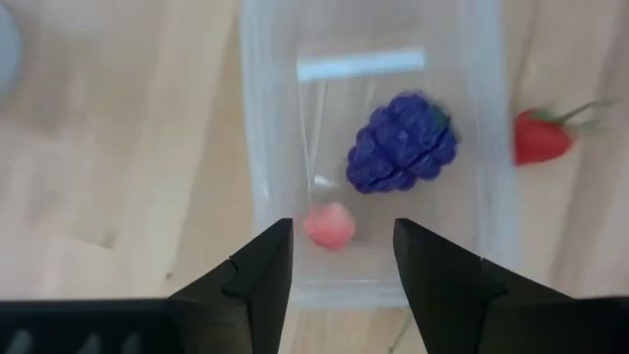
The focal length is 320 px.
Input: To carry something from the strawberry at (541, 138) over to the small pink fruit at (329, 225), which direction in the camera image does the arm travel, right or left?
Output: left
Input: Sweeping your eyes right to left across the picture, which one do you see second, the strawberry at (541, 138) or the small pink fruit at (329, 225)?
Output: the small pink fruit
